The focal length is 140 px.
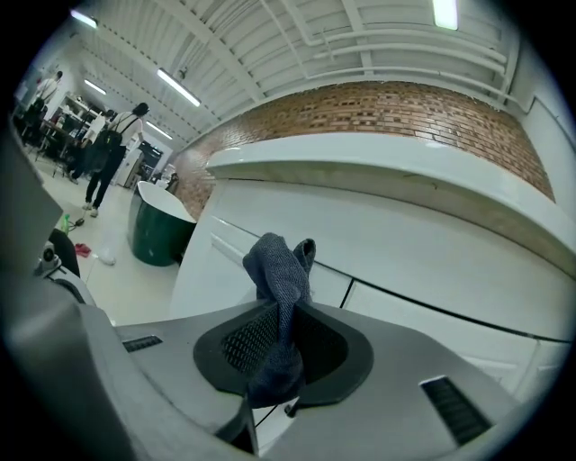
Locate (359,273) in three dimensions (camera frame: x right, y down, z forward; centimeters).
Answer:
(7.4, 4.6, 12.5)

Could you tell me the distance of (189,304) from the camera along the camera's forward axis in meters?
0.248

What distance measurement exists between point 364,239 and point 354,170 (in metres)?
0.073

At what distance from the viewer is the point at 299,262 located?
12.1cm

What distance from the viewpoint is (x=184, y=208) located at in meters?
1.611

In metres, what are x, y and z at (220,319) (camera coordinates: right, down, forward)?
(-0.039, 0.053, 0.067)

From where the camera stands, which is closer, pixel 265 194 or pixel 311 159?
pixel 311 159

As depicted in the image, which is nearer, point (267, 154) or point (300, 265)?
point (300, 265)

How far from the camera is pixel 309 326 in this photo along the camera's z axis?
7.9cm

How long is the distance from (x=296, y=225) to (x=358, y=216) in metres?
0.077

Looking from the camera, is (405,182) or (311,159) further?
(311,159)

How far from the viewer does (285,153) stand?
0.167 metres

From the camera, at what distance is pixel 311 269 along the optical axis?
15.1cm

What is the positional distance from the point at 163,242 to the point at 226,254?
1306mm

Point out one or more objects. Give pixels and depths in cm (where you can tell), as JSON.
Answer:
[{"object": "cloth", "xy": [280, 283], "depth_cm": 10.5}, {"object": "cabinet", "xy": [432, 262]}]

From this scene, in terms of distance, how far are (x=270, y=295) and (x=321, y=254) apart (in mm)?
75

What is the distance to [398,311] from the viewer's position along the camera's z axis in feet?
0.312

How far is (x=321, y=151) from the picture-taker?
14.1 cm
